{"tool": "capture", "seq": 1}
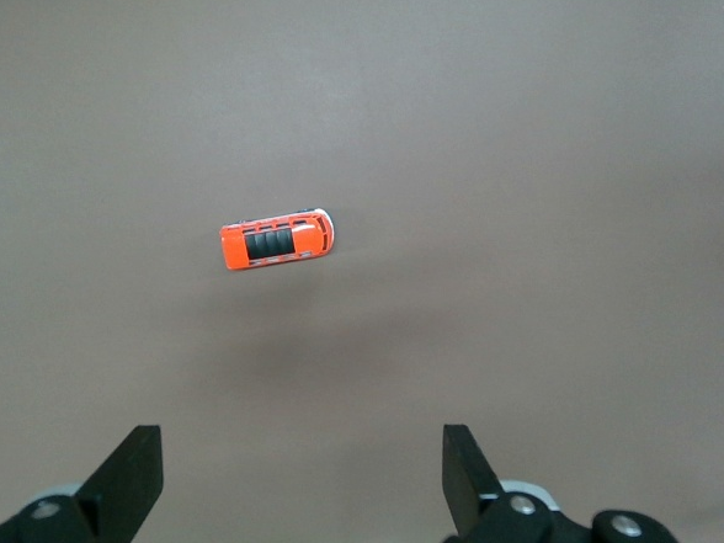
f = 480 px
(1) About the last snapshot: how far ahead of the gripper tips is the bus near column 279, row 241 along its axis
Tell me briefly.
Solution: That'd be 344 millimetres.
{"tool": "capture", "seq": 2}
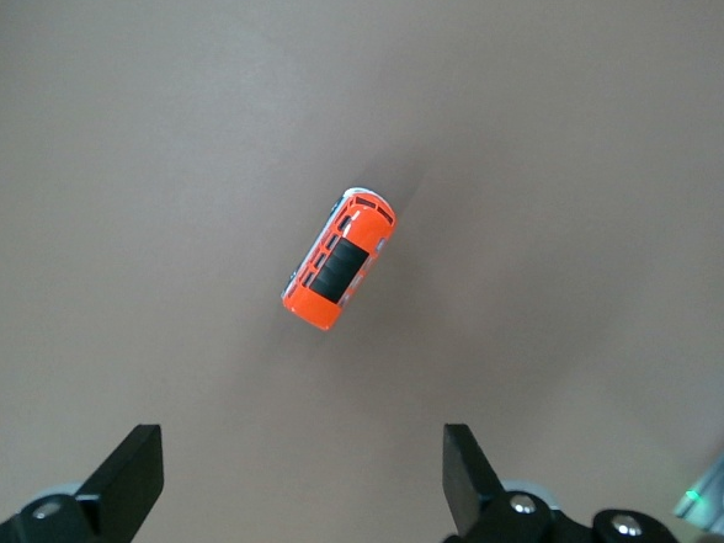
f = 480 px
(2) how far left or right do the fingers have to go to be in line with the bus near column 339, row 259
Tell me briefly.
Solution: 14 millimetres to the right.
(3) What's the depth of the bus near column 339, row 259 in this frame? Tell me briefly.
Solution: Estimated at 381 millimetres.
